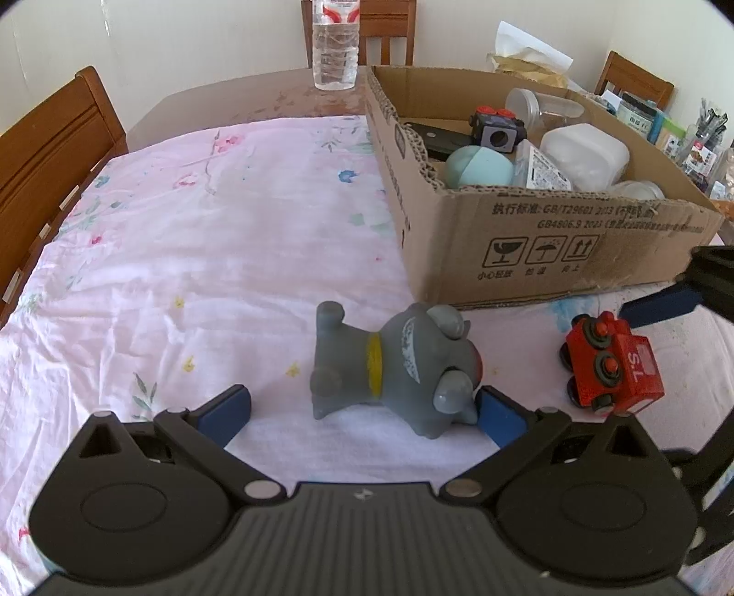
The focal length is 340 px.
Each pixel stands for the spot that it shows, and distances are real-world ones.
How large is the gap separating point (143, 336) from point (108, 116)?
457 mm

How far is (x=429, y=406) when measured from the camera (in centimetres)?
11.9

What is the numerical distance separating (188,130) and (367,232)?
31.5cm

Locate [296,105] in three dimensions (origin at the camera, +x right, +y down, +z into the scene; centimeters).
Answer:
(-8.5, -25.7, 37.5)

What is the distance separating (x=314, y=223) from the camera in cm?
22.0

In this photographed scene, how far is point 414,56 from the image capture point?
1.001 metres

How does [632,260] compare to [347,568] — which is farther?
[632,260]

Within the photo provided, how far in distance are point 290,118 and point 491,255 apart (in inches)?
11.40

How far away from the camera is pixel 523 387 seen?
151mm

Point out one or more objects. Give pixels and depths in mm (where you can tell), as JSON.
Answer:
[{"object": "red toy train car", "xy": [612, 367], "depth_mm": 124}, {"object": "grey rubber dog toy", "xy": [395, 367], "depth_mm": 122}, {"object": "water bottle", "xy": [335, 46]}, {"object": "open cardboard box", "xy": [527, 239], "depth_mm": 140}, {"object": "grey toy car", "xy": [497, 130], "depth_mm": 254}]

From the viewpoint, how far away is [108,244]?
21.1 centimetres

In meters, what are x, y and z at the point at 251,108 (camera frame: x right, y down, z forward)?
(-0.146, -0.261, 0.376)

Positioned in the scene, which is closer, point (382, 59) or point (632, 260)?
point (632, 260)

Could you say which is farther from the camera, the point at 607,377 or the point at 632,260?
the point at 632,260

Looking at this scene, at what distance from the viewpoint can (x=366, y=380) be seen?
12.4 centimetres

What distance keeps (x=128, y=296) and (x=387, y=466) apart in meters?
0.181

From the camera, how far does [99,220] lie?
23.3 cm

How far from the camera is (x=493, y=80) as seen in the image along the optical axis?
0.284 m
